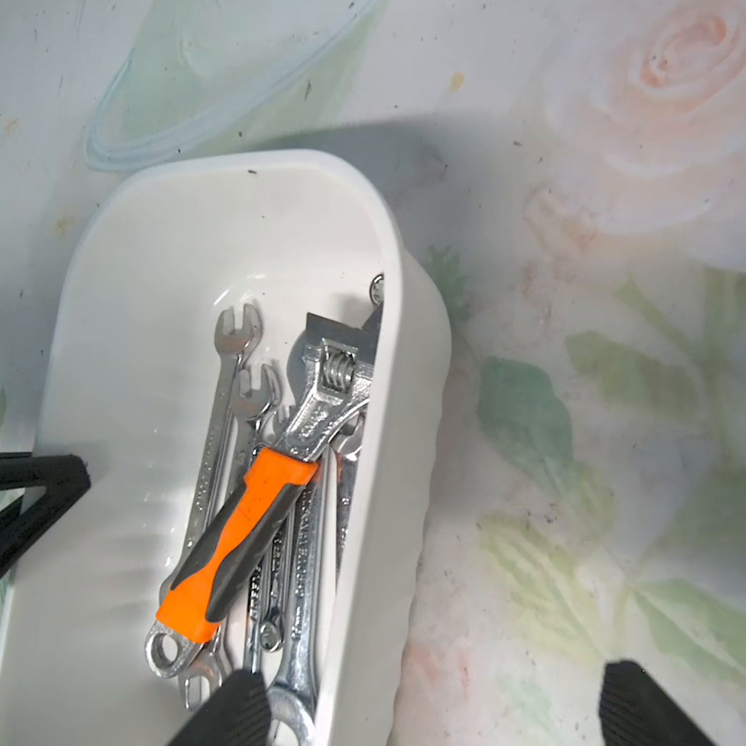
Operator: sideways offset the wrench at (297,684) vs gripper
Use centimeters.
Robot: Left by 5.2 cm
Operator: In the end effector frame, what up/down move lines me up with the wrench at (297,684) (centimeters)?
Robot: Down by 11.0 cm
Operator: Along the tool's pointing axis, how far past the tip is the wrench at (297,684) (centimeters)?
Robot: 7.6 cm
